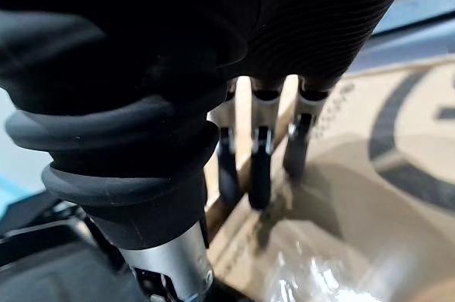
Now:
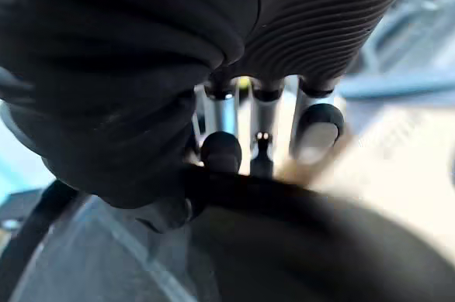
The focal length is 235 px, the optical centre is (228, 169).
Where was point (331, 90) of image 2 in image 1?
on the gripper
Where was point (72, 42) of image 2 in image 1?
on the gripper
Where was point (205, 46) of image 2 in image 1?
on the gripper
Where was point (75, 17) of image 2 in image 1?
on the gripper
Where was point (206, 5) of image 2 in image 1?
on the gripper
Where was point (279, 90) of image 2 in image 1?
on the gripper
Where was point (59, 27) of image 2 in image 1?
on the gripper
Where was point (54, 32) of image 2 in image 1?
on the gripper
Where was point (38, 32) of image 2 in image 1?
on the gripper
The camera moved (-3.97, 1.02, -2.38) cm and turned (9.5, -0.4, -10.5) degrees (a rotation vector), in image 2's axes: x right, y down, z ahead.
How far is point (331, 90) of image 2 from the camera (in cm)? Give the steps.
In image 1: it moves with the camera, so can't triangulate
Depth: about 9.9 cm
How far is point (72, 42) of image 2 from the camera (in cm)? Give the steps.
In image 1: it moves with the camera, so can't triangulate
Depth: about 4.0 cm
